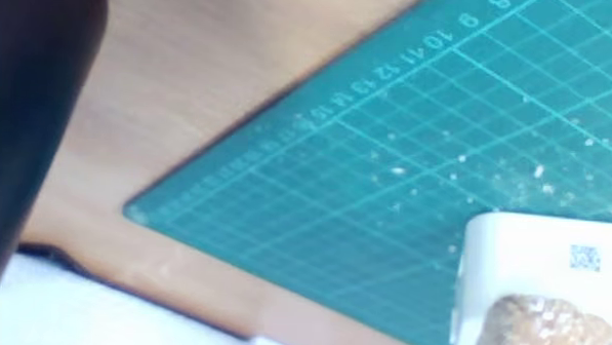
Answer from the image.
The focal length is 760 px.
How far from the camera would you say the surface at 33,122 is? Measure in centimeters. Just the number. 20.8
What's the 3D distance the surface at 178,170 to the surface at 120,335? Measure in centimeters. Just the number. 22.4
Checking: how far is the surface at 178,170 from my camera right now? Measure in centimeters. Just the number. 42.2
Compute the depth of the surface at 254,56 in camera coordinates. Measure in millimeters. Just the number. 326
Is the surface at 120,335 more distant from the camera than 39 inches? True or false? False.
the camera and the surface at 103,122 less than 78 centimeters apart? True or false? True.
